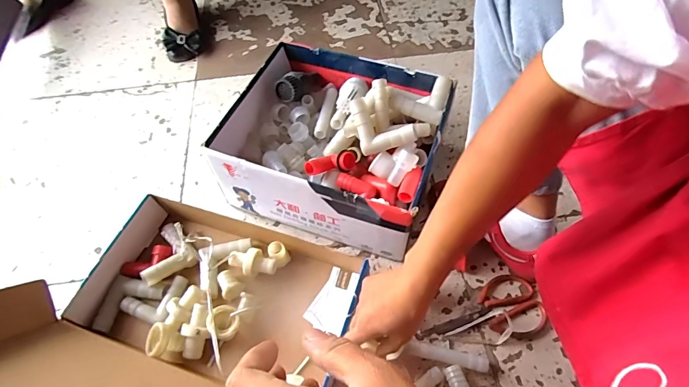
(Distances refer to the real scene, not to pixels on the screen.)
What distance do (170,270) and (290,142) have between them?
310 millimetres

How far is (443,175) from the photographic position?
2.670 ft

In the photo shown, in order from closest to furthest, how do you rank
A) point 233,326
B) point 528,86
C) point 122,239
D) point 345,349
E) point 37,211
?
1. point 345,349
2. point 528,86
3. point 233,326
4. point 122,239
5. point 37,211

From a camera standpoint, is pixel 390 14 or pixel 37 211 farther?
pixel 390 14

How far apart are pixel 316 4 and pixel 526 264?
0.93m

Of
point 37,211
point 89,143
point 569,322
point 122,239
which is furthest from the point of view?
point 89,143

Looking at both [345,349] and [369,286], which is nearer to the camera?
[345,349]

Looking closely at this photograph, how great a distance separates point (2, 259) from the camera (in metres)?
0.75

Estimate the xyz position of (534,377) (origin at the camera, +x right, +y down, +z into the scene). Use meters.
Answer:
(0.286, 0.277, 0.600)

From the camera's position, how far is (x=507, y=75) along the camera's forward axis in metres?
0.47

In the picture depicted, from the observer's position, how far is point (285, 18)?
112.7cm

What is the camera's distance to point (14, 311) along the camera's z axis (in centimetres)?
53.8

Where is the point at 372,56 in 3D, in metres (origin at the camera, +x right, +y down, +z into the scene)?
(0.070, -0.349, 1.019)

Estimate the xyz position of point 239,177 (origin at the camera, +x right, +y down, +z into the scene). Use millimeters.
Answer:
(-173, -26, 658)

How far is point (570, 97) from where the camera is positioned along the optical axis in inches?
12.56

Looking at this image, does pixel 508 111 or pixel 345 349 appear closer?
pixel 345 349

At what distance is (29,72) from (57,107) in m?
0.18

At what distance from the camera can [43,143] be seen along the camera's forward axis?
2.988 feet

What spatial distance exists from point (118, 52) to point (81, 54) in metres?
0.11

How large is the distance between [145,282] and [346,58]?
0.54 metres

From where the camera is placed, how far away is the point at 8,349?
507mm

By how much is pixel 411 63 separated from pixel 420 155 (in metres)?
0.41

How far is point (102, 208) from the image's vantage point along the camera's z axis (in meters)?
0.80
